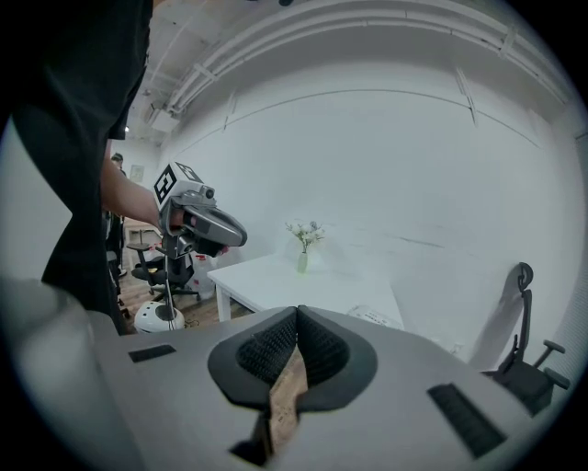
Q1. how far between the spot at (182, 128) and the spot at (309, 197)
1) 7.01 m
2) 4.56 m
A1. 2

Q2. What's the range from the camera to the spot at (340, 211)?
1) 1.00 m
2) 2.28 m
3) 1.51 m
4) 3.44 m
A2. 1

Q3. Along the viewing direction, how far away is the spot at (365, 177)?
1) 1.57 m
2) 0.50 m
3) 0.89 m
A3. 3

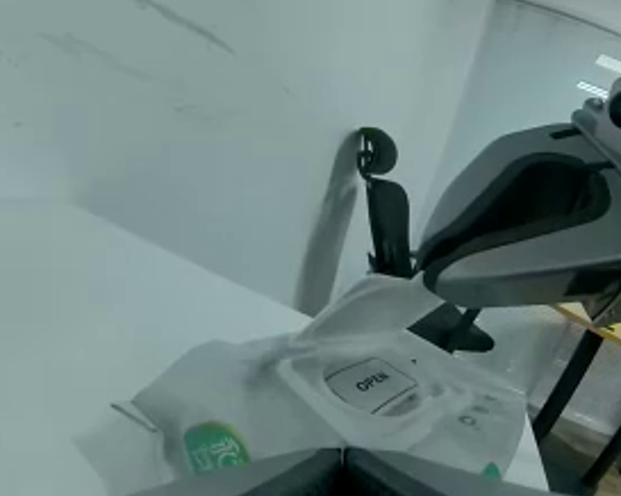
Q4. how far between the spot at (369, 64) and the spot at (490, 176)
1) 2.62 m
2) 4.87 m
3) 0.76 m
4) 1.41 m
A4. 4

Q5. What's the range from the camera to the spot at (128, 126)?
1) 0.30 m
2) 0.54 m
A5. 2

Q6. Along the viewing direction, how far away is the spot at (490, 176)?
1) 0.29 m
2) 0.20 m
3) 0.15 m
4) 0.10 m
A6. 3

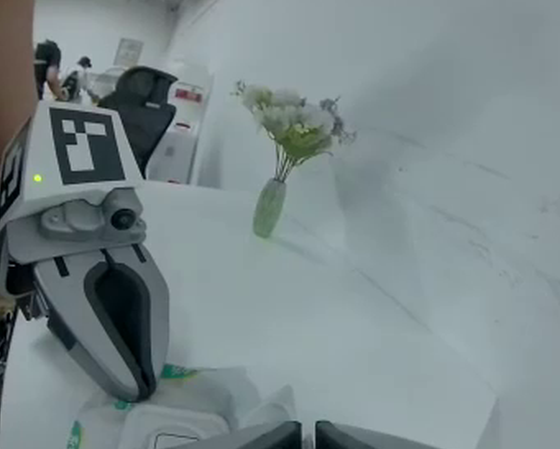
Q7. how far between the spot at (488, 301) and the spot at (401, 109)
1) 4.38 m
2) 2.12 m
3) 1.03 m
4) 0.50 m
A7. 4

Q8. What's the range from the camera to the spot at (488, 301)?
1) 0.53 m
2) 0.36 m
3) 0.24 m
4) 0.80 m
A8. 2

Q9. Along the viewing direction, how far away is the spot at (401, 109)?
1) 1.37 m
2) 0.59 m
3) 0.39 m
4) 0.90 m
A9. 2

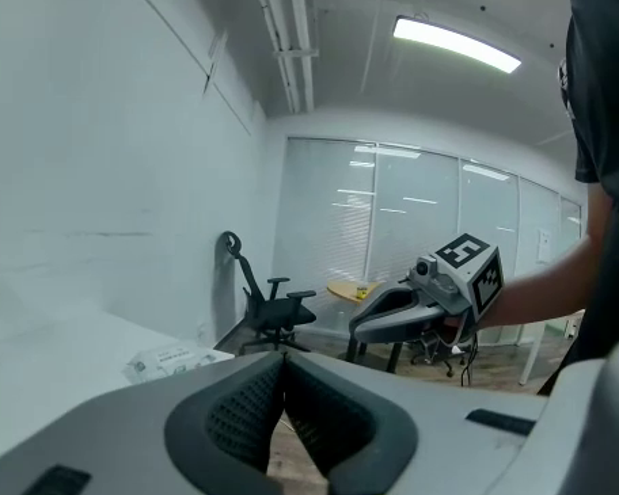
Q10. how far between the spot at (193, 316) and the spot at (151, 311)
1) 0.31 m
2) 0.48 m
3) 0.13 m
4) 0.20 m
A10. 2

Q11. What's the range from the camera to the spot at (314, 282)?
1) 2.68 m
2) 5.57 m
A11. 1

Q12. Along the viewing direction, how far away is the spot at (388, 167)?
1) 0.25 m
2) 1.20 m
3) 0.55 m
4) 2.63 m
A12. 4

